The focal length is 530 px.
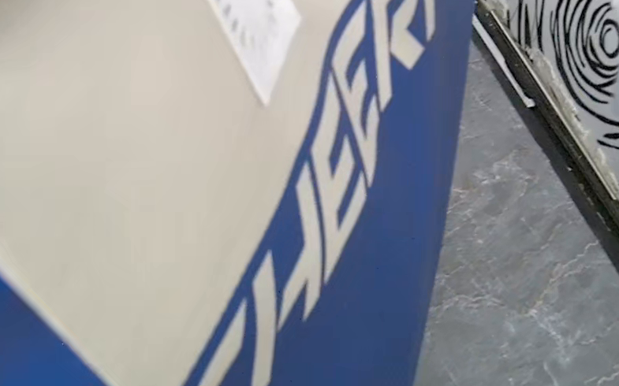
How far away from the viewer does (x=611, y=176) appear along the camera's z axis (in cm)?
39.2

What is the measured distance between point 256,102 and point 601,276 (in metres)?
0.269

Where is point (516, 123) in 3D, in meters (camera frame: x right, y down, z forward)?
(0.123, -0.040, 0.356)

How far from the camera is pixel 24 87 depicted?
4.7 cm

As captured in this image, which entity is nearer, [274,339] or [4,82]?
[4,82]

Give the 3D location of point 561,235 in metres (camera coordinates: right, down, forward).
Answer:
(0.130, 0.021, 0.312)

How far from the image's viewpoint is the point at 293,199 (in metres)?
0.097

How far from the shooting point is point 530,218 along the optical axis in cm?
31.7

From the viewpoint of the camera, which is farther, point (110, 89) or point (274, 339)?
point (274, 339)

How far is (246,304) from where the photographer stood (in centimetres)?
8.8

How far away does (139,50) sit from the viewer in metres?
0.060

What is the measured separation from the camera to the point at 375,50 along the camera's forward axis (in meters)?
0.116

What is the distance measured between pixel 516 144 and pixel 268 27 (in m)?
0.292

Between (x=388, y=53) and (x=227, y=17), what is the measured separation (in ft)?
0.183

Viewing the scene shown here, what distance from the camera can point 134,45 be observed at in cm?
5.9

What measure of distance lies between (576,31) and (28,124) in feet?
1.368

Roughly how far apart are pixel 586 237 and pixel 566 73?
15.1 cm

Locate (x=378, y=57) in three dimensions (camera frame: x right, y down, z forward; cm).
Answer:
(1.3, -2.7, 11.7)

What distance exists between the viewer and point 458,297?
29.0 cm

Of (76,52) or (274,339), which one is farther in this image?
(274,339)

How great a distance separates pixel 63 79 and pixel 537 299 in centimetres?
28.2
